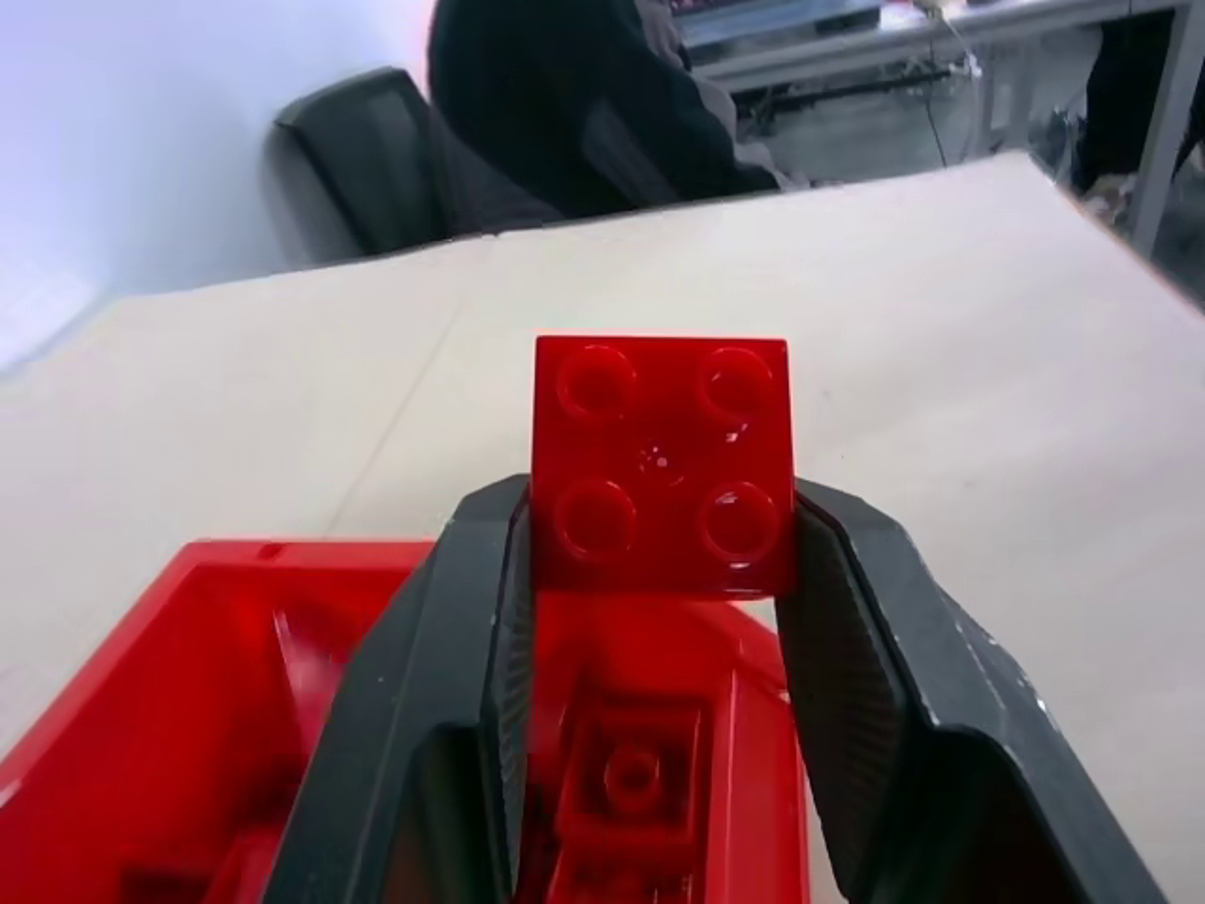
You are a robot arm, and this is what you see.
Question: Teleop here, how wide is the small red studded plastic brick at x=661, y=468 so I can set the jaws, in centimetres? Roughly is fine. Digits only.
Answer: 3

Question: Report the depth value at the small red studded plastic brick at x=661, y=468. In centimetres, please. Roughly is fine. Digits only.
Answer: 9

